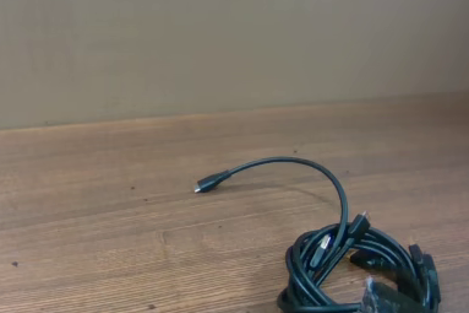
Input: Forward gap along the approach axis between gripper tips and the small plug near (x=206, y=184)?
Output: It's 0.320 meters.
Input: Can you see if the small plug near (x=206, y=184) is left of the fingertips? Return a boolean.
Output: False
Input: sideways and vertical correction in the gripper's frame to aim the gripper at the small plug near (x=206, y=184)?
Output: Shift 0.034 meters right and 0.154 meters down.
